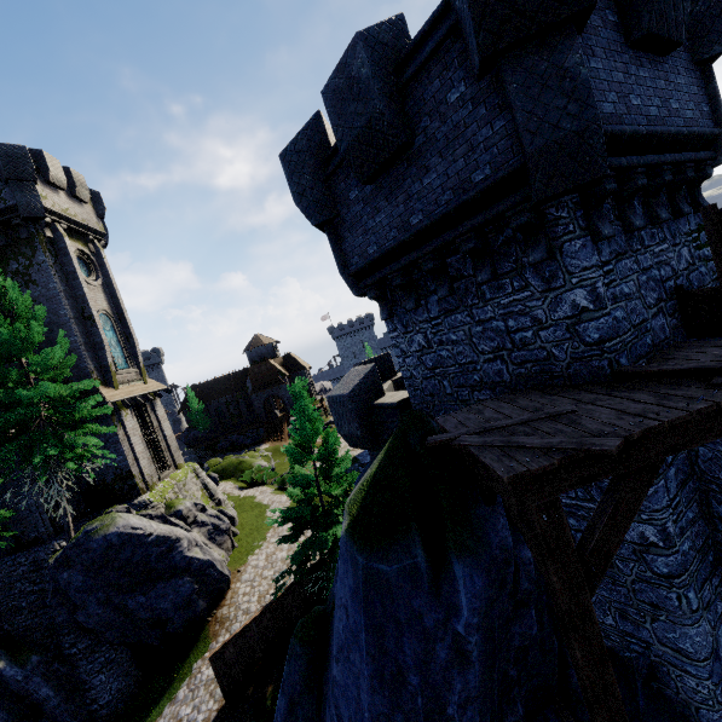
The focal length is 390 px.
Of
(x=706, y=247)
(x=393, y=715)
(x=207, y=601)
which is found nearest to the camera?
(x=393, y=715)

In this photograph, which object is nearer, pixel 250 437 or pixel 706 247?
pixel 706 247

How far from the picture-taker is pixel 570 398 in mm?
5434

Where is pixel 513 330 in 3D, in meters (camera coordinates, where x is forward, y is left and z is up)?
(6.60, -2.60, 0.51)

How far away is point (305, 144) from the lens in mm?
8725

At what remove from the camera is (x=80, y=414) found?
17181mm

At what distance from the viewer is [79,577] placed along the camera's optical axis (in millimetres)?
16325

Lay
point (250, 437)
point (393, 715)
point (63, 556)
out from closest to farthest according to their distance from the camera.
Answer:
point (393, 715)
point (63, 556)
point (250, 437)

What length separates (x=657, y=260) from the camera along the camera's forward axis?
6.47m

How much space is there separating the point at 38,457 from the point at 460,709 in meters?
16.5

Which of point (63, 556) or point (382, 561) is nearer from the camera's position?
point (382, 561)

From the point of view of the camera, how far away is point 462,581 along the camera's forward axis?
543cm

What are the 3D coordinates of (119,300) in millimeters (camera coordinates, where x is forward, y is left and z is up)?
(25823, 16074, 4003)

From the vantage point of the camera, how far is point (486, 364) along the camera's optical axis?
7.29 meters

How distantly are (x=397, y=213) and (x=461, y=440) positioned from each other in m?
4.46

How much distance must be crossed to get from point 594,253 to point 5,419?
63.3 ft

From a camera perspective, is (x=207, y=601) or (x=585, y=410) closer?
(x=585, y=410)

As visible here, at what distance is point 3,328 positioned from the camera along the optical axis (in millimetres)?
15028

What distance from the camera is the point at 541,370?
6398 mm

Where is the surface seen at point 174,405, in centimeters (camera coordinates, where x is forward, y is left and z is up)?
(7695, 3697, -895)

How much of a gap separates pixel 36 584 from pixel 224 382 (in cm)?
4693

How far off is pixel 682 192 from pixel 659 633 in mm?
7754

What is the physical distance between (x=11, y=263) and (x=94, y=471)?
12.2 m
